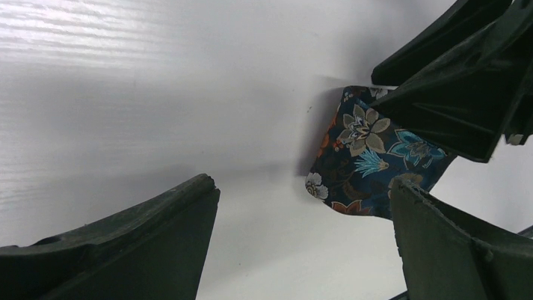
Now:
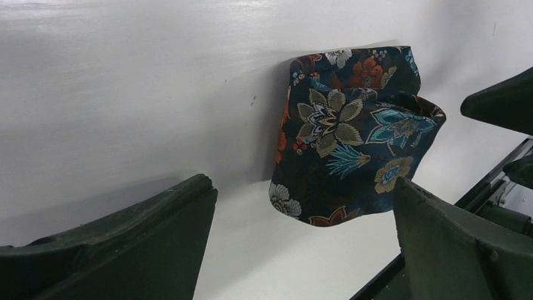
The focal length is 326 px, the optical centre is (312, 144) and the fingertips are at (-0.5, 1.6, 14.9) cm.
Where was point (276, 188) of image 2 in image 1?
[312, 175]
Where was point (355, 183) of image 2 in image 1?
[373, 184]
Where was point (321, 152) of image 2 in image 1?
[353, 152]
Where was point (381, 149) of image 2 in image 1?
[398, 161]
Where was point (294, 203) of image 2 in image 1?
[324, 188]
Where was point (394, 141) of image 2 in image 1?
[409, 158]
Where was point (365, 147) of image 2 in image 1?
[386, 156]
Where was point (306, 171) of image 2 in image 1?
[338, 165]
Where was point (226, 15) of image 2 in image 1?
[302, 47]
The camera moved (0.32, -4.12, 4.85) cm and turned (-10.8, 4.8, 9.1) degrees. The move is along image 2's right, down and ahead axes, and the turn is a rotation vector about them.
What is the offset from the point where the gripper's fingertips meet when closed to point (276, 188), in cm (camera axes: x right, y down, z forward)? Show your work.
Same point in image 1: (312, 175)
Lens distortion: small
Corrected for the turn = (312, 175) rotated by (10.8, -4.8, -9.1) degrees = (285, 115)
Parallax in y = 115 - 188 = -73 px
Pixels from centre = 115 - 144 = -29 px
Depth = (focal length × move down - pixels from centre × move ahead) / parallax = (326 × (-4.12) - (-29) × 4.85) / (-73) = (-1343.12 - (-140.65)) / (-73) = -1202.47 / (-73) = 16.5 cm
Right of the camera = (x - centre x) × depth / focal length = (276 - 312) × 16.5 / 326 = -1.8 cm
Down from the camera = (y - centre y) × depth / focal length = (188 - 144) × 16.5 / 326 = 2.2 cm
From the fingertips = (right, down, depth) - fingertips = (-1.8, 2.2, 16.5) - (-0.5, 1.6, 14.9) = (-1.3, 0.6, 1.6) cm
Would the fingertips close on that exact spot? maybe
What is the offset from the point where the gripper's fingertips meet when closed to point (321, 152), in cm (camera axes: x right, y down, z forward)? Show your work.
Same point in image 1: (353, 152)
Lens distortion: small
Corrected for the turn = (353, 152) rotated by (10.8, -4.8, -9.1) degrees = (322, 86)
Parallax in y = 86 - 152 = -66 px
Pixels from centre = 86 - 144 = -58 px
Depth = (focal length × move down - pixels from centre × move ahead) / parallax = (326 × (-4.12) - (-58) × 4.85) / (-66) = (-1343.12 - (-281.3)) / (-66) = -1061.82 / (-66) = 16.1 cm
Right of the camera = (x - centre x) × depth / focal length = (321 - 312) × 16.1 / 326 = 0.4 cm
Down from the camera = (y - centre y) × depth / focal length = (152 - 144) × 16.1 / 326 = 0.4 cm
From the fingertips = (right, down, depth) - fingertips = (0.4, 0.4, 16.1) - (-0.5, 1.6, 14.9) = (0.9, -1.2, 1.2) cm
Would the fingertips close on that exact spot? no
